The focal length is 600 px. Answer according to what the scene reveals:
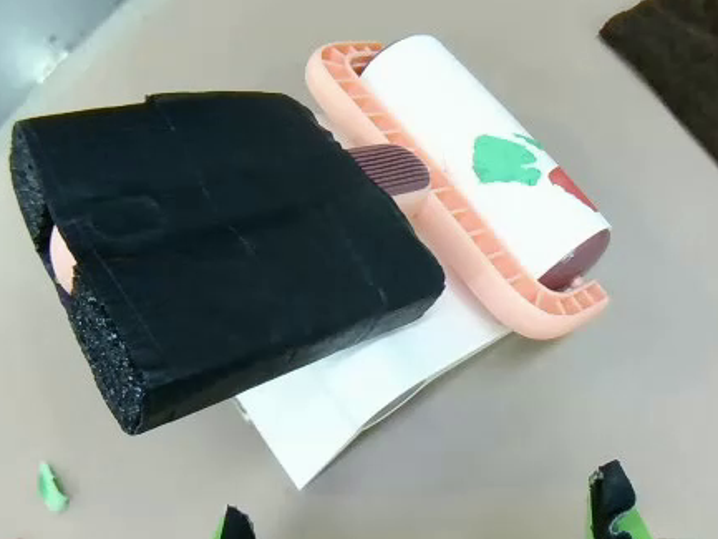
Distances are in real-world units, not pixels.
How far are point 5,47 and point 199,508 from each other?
1.446 metres

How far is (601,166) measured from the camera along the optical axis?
0.246 m

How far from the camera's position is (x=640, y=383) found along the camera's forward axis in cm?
22.3

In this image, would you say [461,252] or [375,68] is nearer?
[461,252]

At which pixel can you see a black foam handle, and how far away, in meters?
[221,249], 0.126 meters

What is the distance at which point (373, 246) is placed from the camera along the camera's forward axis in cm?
14.8

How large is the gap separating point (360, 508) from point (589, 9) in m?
0.256

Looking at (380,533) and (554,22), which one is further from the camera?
(554,22)

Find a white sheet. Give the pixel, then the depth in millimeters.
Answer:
[347,393], 186 millimeters

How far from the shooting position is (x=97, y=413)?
0.263m

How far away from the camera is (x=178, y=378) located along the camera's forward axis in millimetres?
105

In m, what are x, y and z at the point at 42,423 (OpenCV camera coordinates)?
(-0.160, 0.076, 0.267)

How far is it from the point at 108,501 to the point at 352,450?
0.121 metres

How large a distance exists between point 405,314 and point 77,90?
0.864 feet

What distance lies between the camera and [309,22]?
291 mm

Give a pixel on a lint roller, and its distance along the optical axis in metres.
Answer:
[470, 176], 0.196 metres

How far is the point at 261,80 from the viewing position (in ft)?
0.942

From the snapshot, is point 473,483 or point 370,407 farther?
point 473,483

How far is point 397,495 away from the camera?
23.1cm

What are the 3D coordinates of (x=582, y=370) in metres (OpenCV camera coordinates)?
(0.090, 0.040, 0.228)
